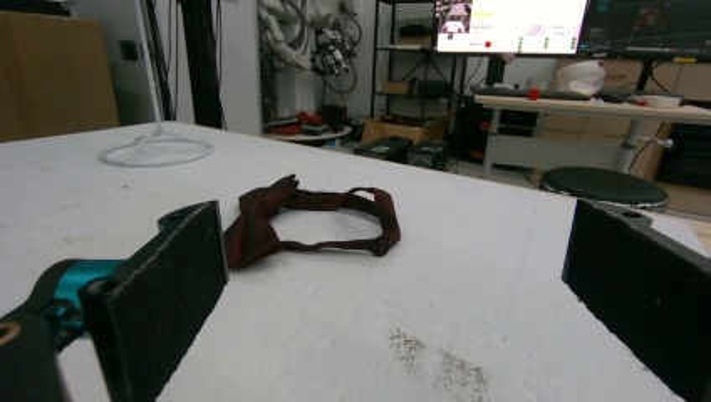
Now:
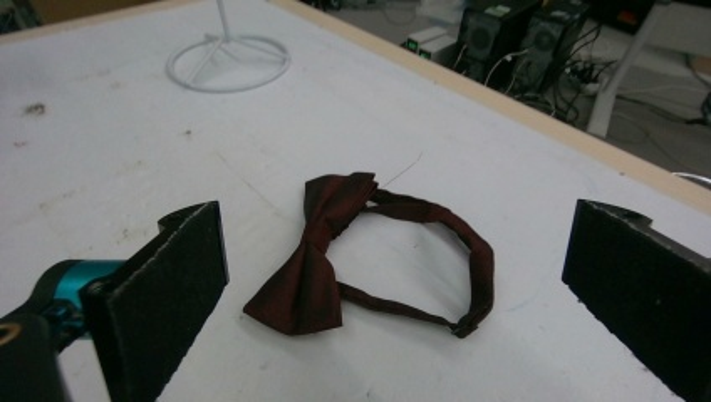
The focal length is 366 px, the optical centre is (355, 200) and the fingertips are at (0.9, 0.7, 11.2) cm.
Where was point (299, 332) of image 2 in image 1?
[246, 261]
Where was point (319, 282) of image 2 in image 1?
[260, 226]
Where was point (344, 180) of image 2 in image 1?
[270, 187]
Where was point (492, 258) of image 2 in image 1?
[390, 199]
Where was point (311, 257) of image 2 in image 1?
[251, 218]
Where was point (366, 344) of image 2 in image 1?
[306, 269]
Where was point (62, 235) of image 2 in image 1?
out of view
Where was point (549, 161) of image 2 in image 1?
[429, 179]
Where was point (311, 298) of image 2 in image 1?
[254, 237]
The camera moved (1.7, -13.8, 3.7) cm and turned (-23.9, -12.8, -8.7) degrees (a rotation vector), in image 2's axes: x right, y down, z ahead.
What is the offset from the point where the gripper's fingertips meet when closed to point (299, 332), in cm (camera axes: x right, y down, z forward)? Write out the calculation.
Match in image 1: (246, 261)
Lens distortion: small
With the camera's turn undone = (246, 261) rotated by (23.9, 12.8, 8.7) degrees = (334, 95)
Shift in y = 95 - 332 = -237 px
Pixels from centre = 95 - 200 = -105 px
Depth = (focal length * move down - pixels from centre * move ahead) / shift = (366 * (-13.8) - (-105) * 3.7) / (-237) = (-5050.8 - (-388.5)) / (-237) = -4662.3 / (-237) = 19.7 cm
Right of the camera = (x - centre x) * depth / focal length = (299 - 355) * 19.7 / 366 = -3.0 cm
Down from the camera = (y - centre y) * depth / focal length = (332 - 200) * 19.7 / 366 = 7.1 cm
Offset = (right, down, depth) - fingertips = (-3.0, 7.1, 19.7) - (0.9, 0.7, 11.2) = (-3.9, 6.4, 8.5) cm
Would closing now pinch that exact spot? no
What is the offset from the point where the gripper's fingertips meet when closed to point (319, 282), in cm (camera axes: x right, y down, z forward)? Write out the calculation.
Match in image 1: (260, 226)
Lens distortion: small
With the camera's turn undone = (260, 226) rotated by (23.9, 12.8, 8.7) degrees = (350, 60)
Shift in y = 60 - 282 = -222 px
Pixels from centre = 60 - 200 = -140 px
Depth = (focal length * move down - pixels from centre * move ahead) / shift = (366 * (-13.8) - (-140) * 3.7) / (-222) = (-5050.8 - (-518)) / (-222) = -4532.8 / (-222) = 20.4 cm
Right of the camera = (x - centre x) * depth / focal length = (319 - 355) * 20.4 / 366 = -2.0 cm
Down from the camera = (y - centre y) * depth / focal length = (282 - 200) * 20.4 / 366 = 4.6 cm
Offset = (right, down, depth) - fingertips = (-2.0, 4.6, 20.4) - (0.9, 0.7, 11.2) = (-2.9, 3.9, 9.2) cm
Would closing now pinch that exact spot? no
